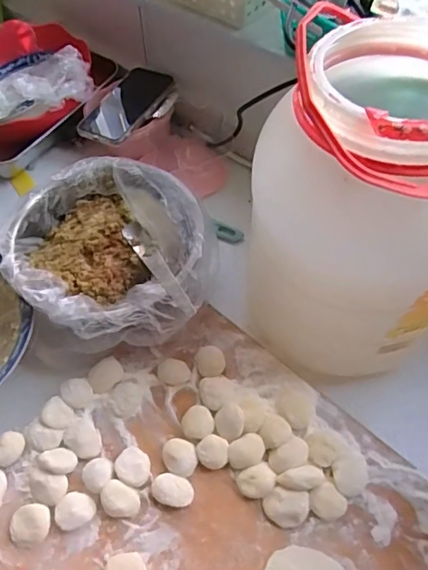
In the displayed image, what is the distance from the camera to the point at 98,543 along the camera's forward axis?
439mm

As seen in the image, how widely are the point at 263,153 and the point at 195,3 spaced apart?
0.32 meters

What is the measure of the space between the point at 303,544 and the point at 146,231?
0.32 m

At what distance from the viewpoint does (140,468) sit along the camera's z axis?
460 millimetres

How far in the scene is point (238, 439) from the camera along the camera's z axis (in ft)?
1.56

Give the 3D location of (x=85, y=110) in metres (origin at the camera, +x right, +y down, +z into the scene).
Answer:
(-0.180, -0.245, 0.710)

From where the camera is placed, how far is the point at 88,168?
600 mm

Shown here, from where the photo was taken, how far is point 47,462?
0.46 metres

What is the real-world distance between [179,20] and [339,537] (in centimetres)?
59.5

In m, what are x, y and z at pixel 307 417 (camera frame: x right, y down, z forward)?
(0.082, 0.117, 0.494)

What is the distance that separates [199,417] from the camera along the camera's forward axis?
0.48 m

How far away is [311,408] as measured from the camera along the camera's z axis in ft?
1.64

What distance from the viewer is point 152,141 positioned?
0.68 metres

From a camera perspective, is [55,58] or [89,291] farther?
[55,58]

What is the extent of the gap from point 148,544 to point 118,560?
2.6cm

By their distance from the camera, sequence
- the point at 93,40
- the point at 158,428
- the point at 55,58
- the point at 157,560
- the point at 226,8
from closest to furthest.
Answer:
the point at 157,560
the point at 158,428
the point at 226,8
the point at 55,58
the point at 93,40

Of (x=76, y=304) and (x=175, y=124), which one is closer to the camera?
(x=76, y=304)

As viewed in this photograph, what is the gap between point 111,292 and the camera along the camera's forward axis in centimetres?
52.6

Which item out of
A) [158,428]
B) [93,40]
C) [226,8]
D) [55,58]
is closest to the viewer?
[158,428]

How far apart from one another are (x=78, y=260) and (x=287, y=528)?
31.2cm

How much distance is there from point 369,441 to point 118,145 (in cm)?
43.8

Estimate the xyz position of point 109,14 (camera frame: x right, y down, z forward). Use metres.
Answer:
(-0.148, -0.385, 0.712)

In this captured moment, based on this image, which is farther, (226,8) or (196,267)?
(226,8)
